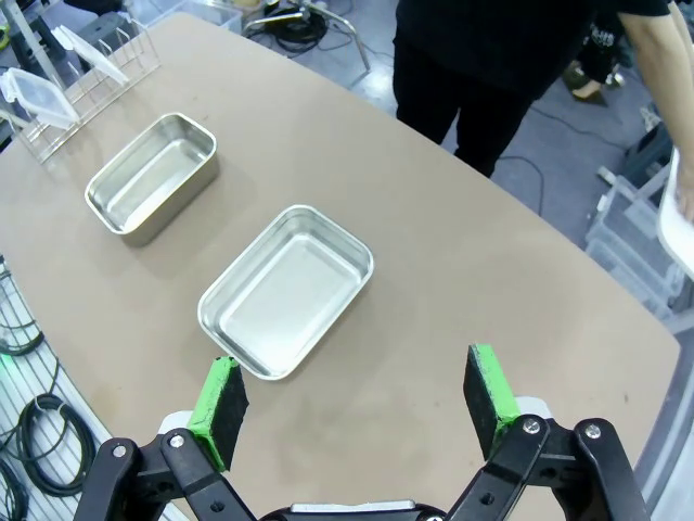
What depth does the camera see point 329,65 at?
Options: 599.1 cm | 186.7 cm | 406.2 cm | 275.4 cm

186.7 cm

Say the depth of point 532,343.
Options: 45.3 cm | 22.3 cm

45.3 cm

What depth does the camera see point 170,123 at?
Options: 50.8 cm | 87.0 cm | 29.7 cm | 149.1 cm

50.8 cm

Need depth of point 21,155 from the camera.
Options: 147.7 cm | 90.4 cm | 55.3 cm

55.3 cm

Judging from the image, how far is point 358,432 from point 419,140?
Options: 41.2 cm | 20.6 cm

41.2 cm

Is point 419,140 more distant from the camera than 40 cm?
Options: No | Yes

Yes

